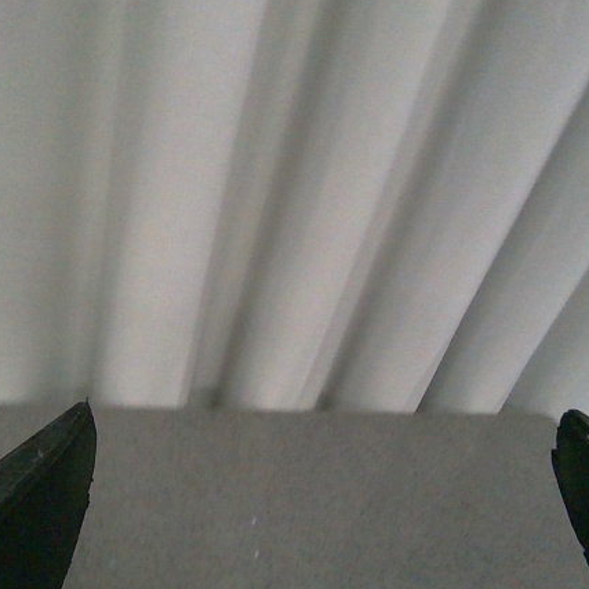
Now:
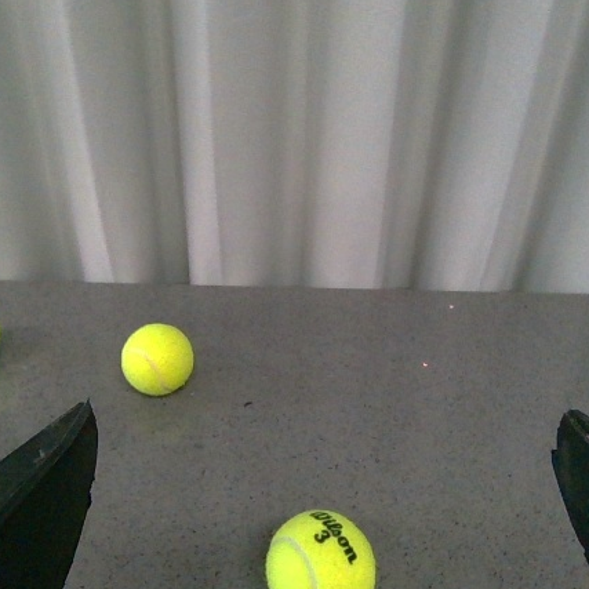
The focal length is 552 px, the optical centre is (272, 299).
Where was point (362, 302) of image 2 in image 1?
[161, 430]
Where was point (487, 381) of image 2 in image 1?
[299, 554]
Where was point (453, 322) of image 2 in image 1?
[264, 459]
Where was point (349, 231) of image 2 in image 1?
[152, 343]
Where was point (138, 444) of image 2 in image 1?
out of view
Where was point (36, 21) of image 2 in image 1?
out of view
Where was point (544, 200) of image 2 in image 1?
[366, 320]
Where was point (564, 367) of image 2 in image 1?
[377, 524]
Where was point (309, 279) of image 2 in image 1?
[98, 390]
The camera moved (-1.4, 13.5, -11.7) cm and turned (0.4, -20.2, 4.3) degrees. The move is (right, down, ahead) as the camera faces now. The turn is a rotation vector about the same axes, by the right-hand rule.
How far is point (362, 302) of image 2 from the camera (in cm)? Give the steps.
Same point in image 1: (161, 430)
Lens distortion: small
Without the rotation = (161, 430) rotated by (-0.4, 20.2, -4.3) degrees = (368, 434)
Disparity in y = 434 − 302 = 132 px
Pixels from centre = 434 − 299 = 135 px
Depth = (focal length × move down − pixels from centre × move ahead) ÷ disparity = (552 × 13.5 − 135 × (-11.7)) ÷ 132 = (7452 − (-1579.5)) ÷ 132 = 9031.5 ÷ 132 = 68.4 cm
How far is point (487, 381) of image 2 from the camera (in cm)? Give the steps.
Same point in image 1: (299, 554)
Lens distortion: small
Without the rotation = (299, 554) rotated by (-0.4, 20.2, -4.3) degrees = (529, 572)
Disparity in y = 572 − 381 = 191 px
Pixels from centre = 572 − 299 = 273 px
Depth = (focal length × move down − pixels from centre × move ahead) ÷ disparity = (552 × 13.5 − 273 × (-11.7)) ÷ 191 = (7452 − (-3194.1)) ÷ 191 = 10646.1 ÷ 191 = 55.7 cm
